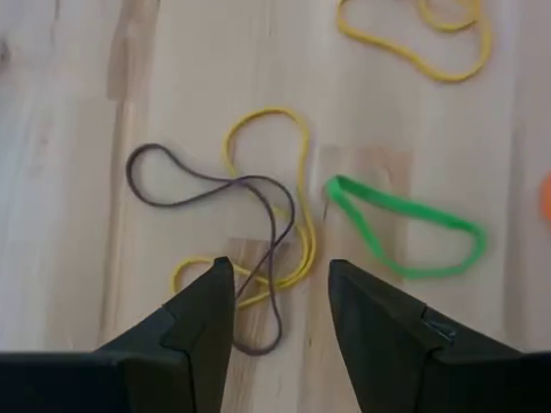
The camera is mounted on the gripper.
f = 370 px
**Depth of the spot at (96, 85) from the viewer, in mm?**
185 mm

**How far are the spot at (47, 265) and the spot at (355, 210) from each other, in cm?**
15 cm

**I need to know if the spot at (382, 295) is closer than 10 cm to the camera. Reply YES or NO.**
YES

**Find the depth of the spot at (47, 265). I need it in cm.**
18 cm

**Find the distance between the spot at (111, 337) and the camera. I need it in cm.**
18 cm

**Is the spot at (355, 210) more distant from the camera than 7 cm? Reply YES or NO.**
YES

